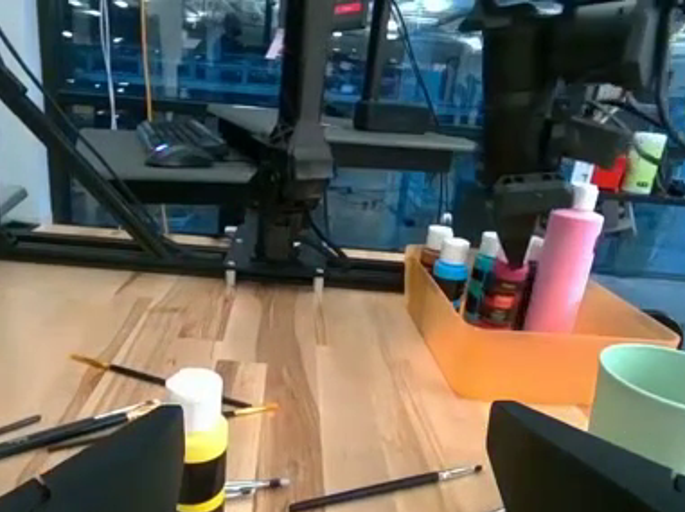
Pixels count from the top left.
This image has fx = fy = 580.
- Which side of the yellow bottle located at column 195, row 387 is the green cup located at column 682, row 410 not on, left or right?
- left
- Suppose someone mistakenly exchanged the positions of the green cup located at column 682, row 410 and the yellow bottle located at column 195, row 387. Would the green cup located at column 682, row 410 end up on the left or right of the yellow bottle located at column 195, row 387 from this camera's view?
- left
